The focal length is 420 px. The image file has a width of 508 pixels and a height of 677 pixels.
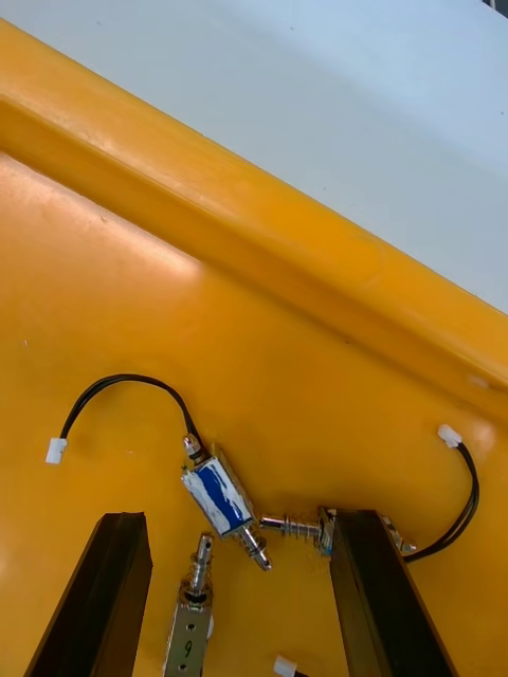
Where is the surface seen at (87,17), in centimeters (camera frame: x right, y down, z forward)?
(-5.9, -11.8, 15.5)

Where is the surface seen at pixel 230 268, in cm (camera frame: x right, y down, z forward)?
(-0.5, -2.2, 15.0)

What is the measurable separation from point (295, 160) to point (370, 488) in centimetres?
13.4

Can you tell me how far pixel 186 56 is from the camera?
15.7 centimetres

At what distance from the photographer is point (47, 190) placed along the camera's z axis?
5.95 inches

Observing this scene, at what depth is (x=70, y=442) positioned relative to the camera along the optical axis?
0.157m

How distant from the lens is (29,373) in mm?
154

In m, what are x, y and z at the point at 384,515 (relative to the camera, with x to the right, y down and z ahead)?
(0.058, 0.077, 0.169)

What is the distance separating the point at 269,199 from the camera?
0.308 ft

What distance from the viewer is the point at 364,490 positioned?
0.551ft

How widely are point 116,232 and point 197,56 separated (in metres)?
0.074

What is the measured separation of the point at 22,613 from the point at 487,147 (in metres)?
0.262

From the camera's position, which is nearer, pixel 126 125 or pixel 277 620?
pixel 126 125

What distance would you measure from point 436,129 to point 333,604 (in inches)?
7.81

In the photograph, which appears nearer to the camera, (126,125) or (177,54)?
(126,125)

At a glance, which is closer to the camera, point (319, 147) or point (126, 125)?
point (126, 125)

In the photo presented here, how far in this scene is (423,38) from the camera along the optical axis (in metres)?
0.164

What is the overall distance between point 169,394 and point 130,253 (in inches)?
2.17

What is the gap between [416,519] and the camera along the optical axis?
17.0 centimetres

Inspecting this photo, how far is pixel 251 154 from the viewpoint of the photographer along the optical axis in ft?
0.527

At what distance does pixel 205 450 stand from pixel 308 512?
50mm
